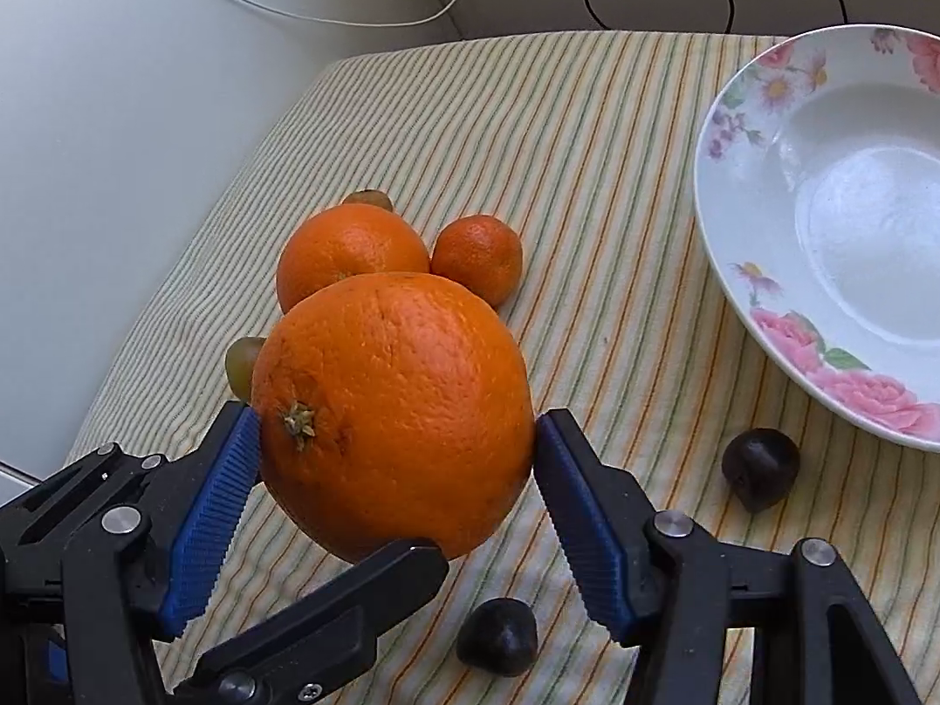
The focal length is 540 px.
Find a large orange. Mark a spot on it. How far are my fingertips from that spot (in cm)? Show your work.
Where the fingertips would meet: pixel (395, 427), depth: about 12.9 cm
Large orange: pixel (389, 391), depth: about 10.0 cm
Ahead = object depth - fingertip depth = 10.0 - 12.9 = -2.9 cm
Right of the fingertips: about -0.1 cm
Down from the fingertips: about -1.5 cm
Total distance = sqrt(ahead^2 + right^2 + down^2) = sqrt((-2.9)^2 + (-0.1)^2 + (-1.5)^2) = 3.3 cm
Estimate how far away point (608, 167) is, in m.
0.22
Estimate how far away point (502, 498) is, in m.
0.10
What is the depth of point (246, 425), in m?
0.11
